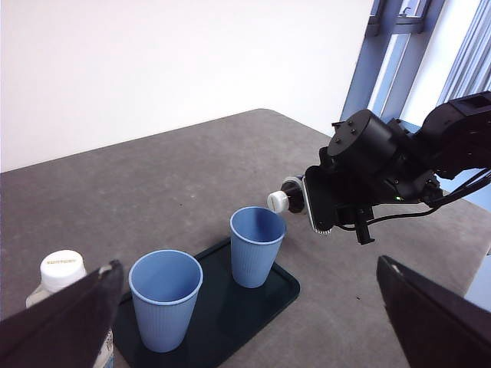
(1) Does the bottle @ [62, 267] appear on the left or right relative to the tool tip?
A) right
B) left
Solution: B
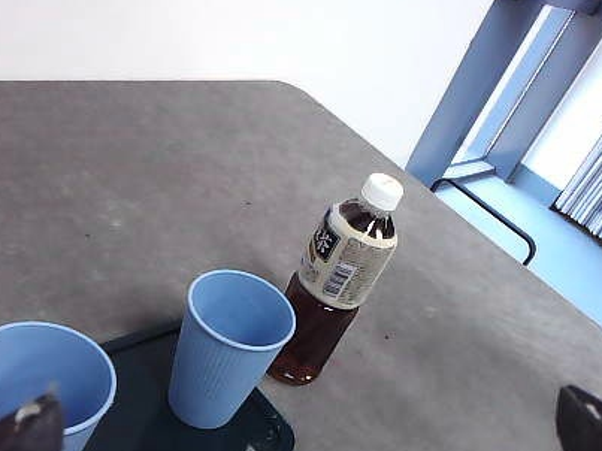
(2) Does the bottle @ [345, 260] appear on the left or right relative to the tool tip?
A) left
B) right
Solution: B
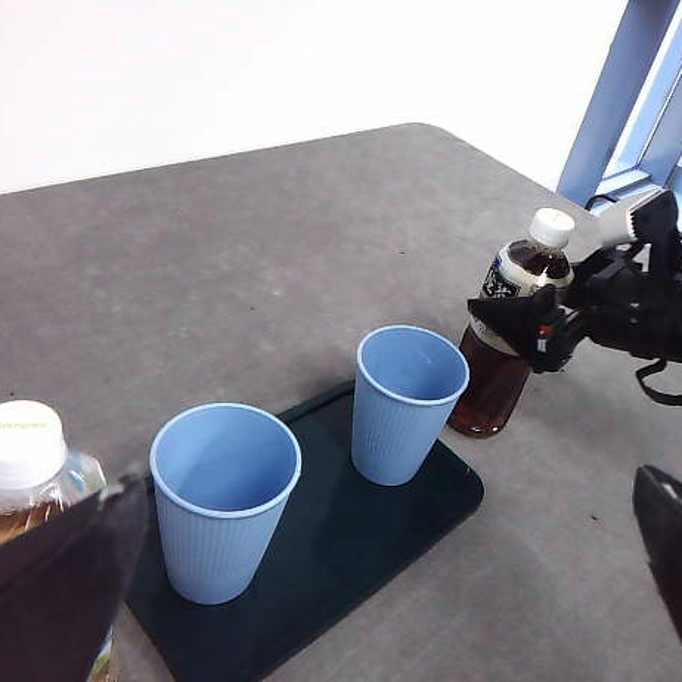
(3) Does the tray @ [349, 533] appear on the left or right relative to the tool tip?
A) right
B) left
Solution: B
